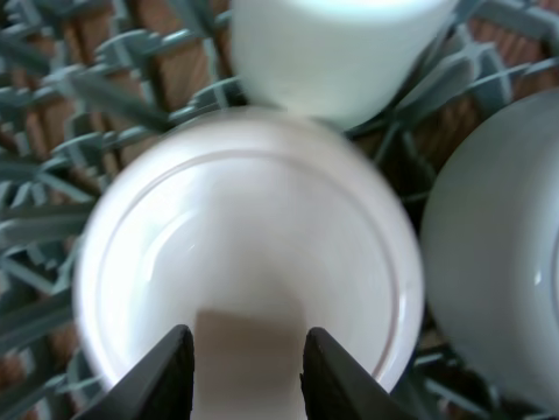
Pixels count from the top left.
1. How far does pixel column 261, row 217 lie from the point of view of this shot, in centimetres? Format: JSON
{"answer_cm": 10.0}
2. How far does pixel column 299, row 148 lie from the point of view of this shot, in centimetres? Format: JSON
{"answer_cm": 10.0}
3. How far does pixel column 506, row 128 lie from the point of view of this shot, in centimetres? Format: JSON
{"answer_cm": 12.5}
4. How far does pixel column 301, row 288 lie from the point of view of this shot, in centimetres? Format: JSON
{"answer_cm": 10.2}
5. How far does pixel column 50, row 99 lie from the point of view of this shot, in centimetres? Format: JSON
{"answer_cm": 19.3}
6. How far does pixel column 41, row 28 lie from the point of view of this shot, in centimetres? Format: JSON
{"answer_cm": 18.8}
